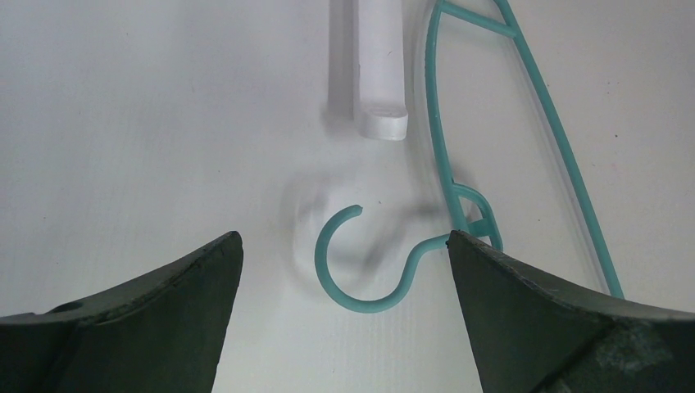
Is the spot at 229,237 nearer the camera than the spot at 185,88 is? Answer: Yes.
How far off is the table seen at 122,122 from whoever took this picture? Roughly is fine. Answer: 0.21 metres.
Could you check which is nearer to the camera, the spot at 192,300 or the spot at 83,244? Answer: The spot at 192,300.
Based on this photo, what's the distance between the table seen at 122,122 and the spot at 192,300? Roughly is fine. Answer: 0.16 metres.
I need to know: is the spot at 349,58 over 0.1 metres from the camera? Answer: Yes.
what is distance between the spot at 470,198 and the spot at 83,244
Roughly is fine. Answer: 0.23 metres.
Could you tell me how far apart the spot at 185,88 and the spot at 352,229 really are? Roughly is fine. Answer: 0.14 metres.
